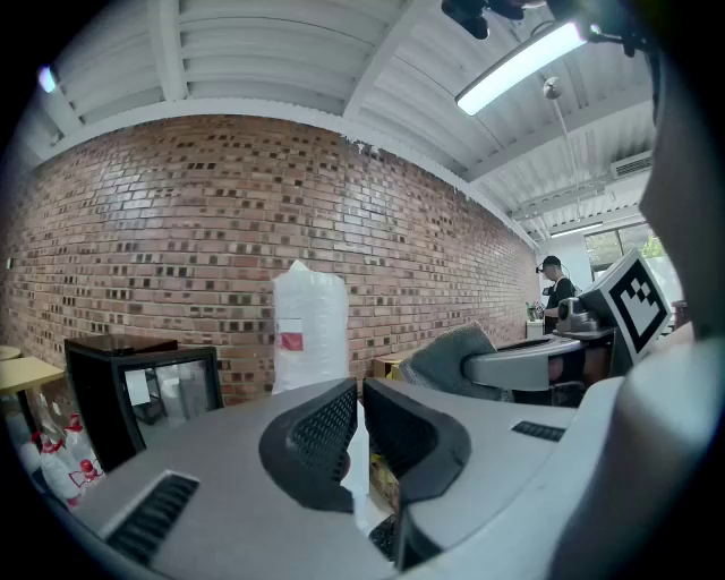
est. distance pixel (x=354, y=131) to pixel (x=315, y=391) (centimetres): 154.8
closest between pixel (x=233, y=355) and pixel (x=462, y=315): pixel (x=233, y=355)
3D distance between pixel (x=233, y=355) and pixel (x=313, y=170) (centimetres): 102.6
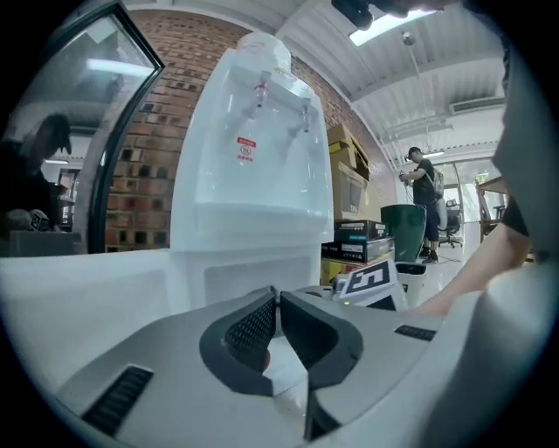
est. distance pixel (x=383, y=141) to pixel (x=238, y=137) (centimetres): 416.6
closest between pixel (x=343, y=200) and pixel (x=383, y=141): pixel (x=343, y=200)
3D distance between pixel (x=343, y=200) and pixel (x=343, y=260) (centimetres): 21.4
